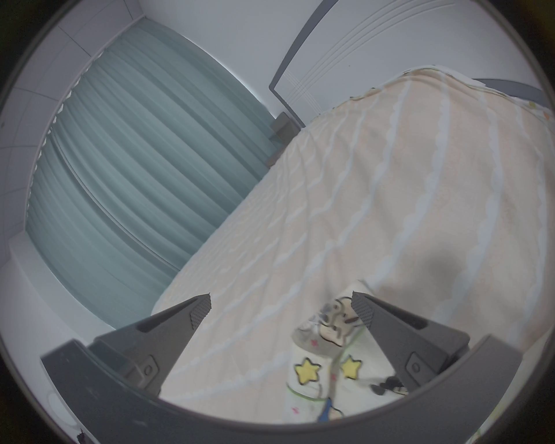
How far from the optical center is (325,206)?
0.266m

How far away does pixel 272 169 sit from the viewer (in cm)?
89.2

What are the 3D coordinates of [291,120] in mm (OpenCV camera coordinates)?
(111, -780, 1025)

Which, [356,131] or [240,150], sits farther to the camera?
[240,150]

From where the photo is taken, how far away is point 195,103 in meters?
0.991

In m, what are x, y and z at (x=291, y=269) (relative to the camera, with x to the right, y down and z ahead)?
(0.024, 0.078, 0.238)

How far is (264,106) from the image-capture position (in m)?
1.182

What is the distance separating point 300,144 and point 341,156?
9.74 inches

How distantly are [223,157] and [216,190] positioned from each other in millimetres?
298

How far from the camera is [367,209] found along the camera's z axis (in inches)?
7.50

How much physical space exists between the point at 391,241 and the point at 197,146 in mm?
1417

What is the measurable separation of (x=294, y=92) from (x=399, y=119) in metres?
0.918

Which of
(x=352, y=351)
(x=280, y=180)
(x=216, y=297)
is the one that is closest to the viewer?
(x=352, y=351)

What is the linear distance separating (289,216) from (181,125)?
4.381 ft

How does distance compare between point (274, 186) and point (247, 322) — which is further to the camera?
point (274, 186)

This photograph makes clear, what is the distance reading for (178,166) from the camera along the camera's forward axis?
108.3 centimetres

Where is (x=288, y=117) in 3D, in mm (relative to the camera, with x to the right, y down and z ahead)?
(93, -820, 1033)

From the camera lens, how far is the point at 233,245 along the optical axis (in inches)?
21.24

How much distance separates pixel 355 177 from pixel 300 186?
16.8 cm

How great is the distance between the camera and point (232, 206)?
1333 mm

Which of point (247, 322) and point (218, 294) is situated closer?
point (247, 322)

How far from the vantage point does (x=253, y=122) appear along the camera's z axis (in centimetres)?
122.5

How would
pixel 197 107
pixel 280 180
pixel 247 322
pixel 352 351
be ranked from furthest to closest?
pixel 197 107 → pixel 280 180 → pixel 247 322 → pixel 352 351
